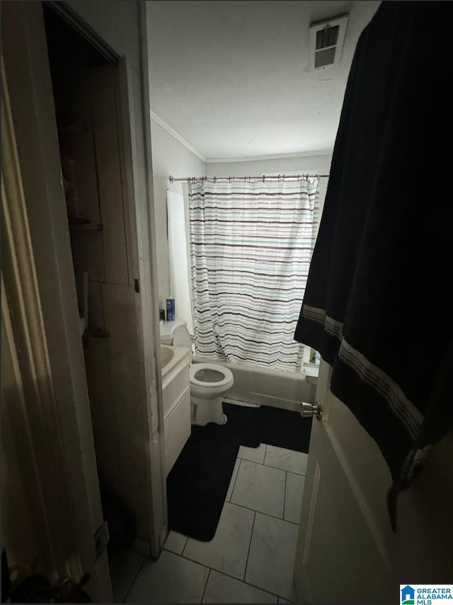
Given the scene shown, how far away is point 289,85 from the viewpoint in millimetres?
628

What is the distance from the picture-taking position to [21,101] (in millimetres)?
373

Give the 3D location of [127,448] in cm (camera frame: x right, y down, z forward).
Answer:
(-45, 66, 104)

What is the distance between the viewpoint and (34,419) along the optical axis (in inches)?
18.2

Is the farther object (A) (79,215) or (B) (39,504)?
(A) (79,215)

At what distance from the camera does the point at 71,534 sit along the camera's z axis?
0.55 meters

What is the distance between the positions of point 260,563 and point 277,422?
102 cm

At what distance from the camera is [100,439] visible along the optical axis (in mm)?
1098

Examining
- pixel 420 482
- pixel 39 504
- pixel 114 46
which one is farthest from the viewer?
pixel 114 46

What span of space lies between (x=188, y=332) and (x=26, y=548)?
4.87 ft

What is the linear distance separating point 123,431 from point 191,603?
63 centimetres

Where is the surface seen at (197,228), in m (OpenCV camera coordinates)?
(-0.26, -0.67, 2.05)

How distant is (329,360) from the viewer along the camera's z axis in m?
0.61

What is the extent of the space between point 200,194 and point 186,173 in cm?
31

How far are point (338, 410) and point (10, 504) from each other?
0.80 metres

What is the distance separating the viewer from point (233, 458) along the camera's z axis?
1690mm

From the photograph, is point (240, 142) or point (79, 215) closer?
point (79, 215)

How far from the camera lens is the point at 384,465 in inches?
18.3

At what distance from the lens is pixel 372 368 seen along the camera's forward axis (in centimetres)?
40

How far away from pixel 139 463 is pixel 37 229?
3.48 feet

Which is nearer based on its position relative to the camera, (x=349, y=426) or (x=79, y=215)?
(x=349, y=426)

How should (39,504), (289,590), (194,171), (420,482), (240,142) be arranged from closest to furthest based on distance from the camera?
(420,482), (39,504), (289,590), (240,142), (194,171)

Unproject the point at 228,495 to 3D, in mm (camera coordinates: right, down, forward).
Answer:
(15, 1208, 1431)
